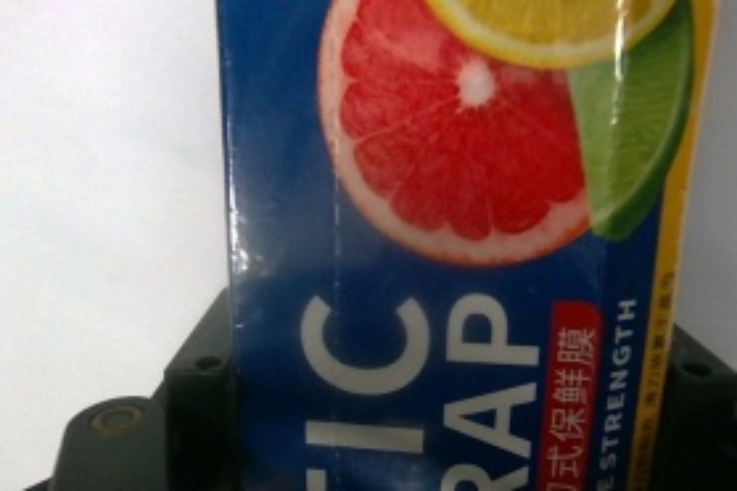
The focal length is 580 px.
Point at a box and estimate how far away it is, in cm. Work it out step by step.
Position in the image: (463, 114)
Endpoints: (233, 293), (672, 293)
Size in pixels = 672 - 233 = 439 px
True size ~ 5.1 cm
Distance = focal length * true size / size in pixels = 580 * 5.1 / 439 = 6.7 cm
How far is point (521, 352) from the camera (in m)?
0.067
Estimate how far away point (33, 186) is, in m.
0.143
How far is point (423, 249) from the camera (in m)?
0.066
